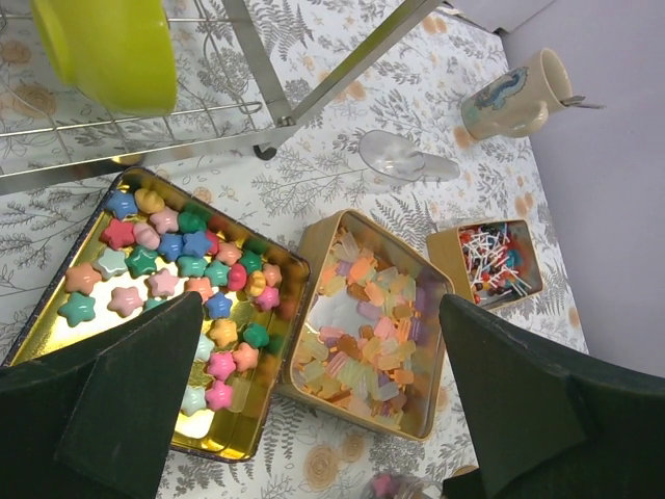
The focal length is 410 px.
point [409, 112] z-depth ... 23.2 inches
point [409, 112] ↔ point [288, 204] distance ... 10.8 inches
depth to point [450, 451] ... 19.5 inches
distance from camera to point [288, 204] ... 16.9 inches
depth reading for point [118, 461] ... 3.6 inches
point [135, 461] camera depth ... 3.9 inches
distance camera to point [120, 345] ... 3.7 inches
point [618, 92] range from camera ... 28.6 inches
